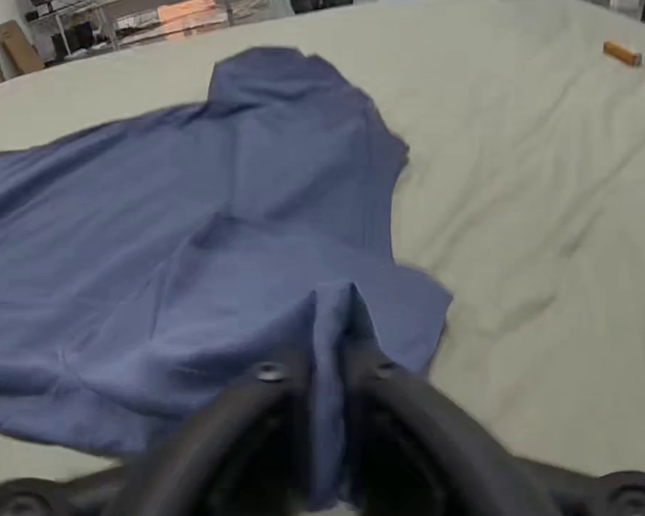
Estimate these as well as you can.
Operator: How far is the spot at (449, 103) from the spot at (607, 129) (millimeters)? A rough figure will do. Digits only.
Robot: 175
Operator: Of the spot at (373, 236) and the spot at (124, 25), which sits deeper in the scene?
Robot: spot at (124, 25)
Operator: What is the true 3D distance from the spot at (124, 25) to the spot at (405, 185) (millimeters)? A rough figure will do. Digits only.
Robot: 7169
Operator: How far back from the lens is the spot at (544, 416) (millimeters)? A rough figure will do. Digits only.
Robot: 168
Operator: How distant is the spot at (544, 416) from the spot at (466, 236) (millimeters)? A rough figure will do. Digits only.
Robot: 133
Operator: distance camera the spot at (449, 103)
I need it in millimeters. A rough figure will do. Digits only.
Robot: 413
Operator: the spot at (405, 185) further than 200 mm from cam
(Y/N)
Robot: Y
